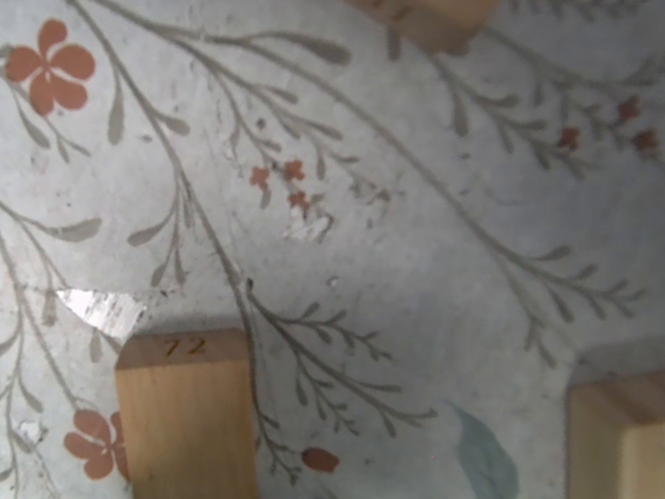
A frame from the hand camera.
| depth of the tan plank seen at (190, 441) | 7.8 cm |
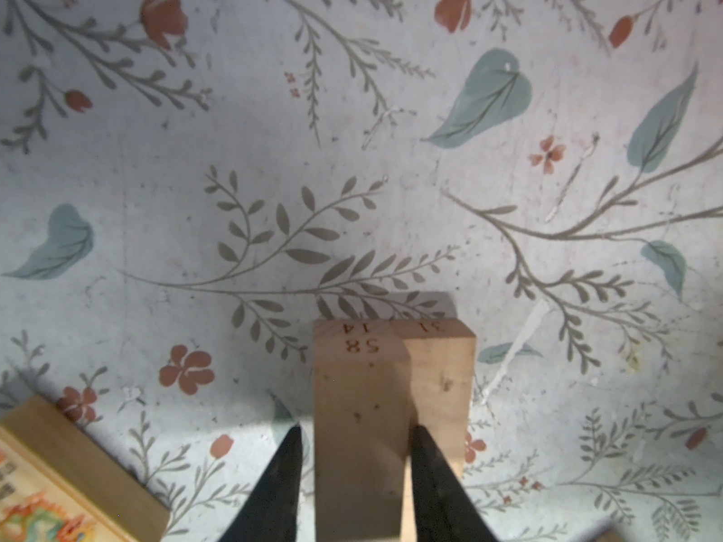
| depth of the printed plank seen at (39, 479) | 8.7 cm |
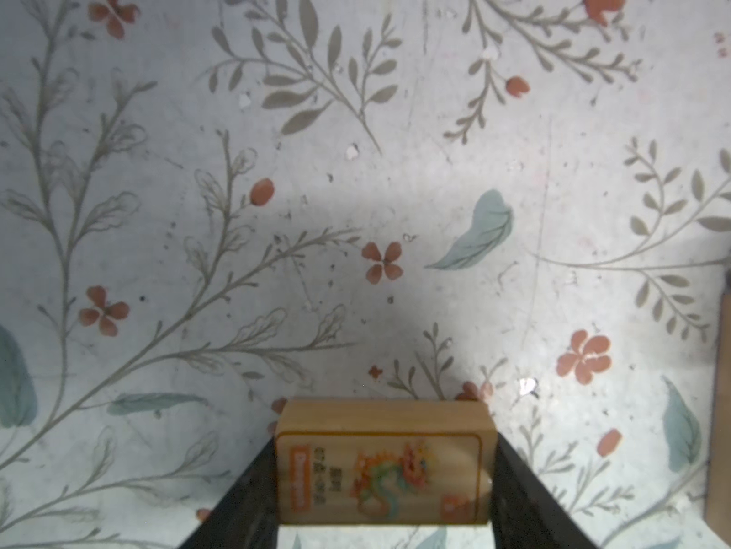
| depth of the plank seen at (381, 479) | 8.1 cm |
